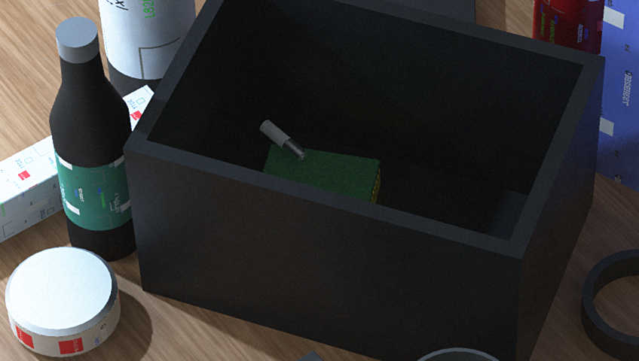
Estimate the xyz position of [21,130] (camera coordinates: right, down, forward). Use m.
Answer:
(-0.242, -0.041, 2.023)

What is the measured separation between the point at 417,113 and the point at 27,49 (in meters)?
0.356

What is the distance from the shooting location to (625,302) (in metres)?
1.895

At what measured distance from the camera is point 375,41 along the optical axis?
1.890m

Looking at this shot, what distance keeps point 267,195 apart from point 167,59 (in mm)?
263

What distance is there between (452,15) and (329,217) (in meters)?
0.363

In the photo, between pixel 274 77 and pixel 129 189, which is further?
pixel 274 77

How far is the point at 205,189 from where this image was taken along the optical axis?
1.785 metres

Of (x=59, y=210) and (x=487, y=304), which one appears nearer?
(x=487, y=304)

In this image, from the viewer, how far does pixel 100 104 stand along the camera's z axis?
5.950ft

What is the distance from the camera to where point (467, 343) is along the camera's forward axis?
1.809 meters

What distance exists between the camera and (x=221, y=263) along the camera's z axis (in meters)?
1.849

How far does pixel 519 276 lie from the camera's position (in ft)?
5.660

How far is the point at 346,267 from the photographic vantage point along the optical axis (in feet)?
5.883

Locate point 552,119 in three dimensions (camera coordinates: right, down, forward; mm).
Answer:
(177, -46, 1882)

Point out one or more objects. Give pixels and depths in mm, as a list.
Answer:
- battery [283, 141]: 1951 mm

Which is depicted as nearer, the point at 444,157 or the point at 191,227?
the point at 191,227

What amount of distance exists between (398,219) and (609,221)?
27.1 centimetres
